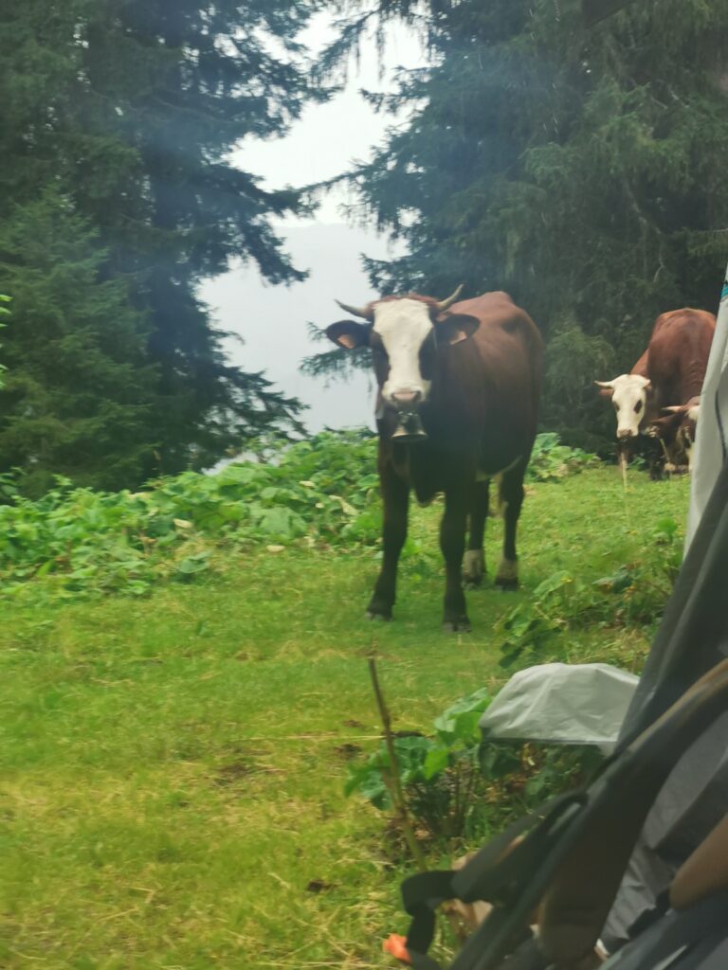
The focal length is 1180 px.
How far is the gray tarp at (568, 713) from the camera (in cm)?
262.1
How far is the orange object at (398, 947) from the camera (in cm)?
211.5
